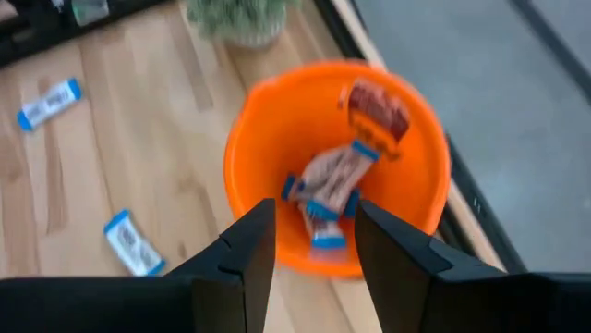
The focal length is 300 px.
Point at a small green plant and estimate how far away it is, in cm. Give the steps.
Location: (224, 18)
Edge pixels: (188, 18), (282, 18)
Span in the image = 282 − 188 = 94 px
True span ≈ 10.9 cm
Distance = focal length × true span / span in the image = 300 × 10.9 / 94 = 34.8 cm
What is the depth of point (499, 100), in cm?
125.3
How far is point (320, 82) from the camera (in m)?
0.265
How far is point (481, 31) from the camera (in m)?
1.357
